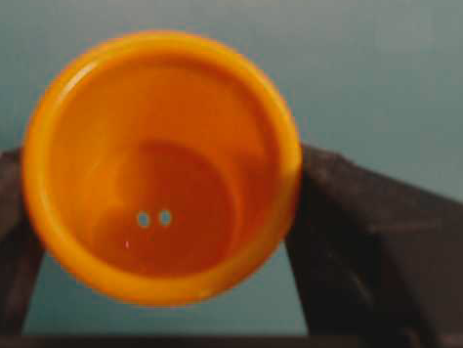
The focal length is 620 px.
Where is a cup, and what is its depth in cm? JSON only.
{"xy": [161, 166], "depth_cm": 15.7}
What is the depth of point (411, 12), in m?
0.272
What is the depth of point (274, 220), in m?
0.122
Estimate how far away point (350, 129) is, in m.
0.253
